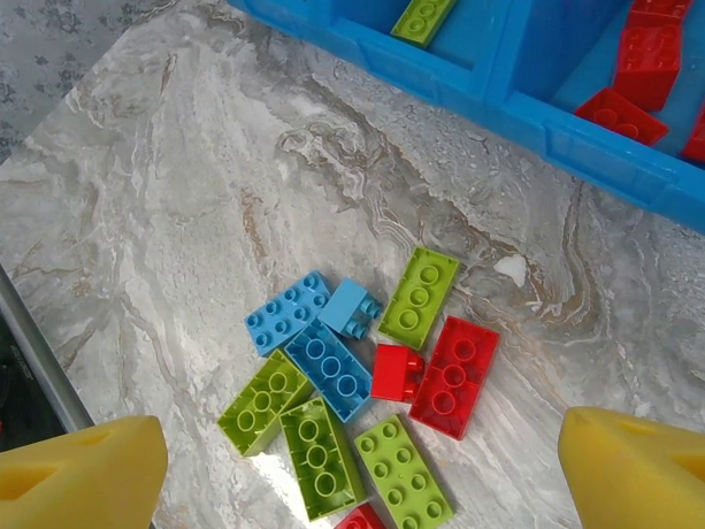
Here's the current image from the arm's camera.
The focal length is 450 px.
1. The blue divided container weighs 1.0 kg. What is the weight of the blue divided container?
1.0 kg
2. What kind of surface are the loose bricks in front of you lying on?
A grey marble-patterned surface
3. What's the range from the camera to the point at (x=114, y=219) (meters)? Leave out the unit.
0.426
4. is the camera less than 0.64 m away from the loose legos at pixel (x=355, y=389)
yes
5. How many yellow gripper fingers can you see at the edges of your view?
You can see two yellow gripper fingers.
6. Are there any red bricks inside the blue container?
Yes, there are.
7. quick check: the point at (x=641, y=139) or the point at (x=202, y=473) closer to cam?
point at (x=641, y=139)
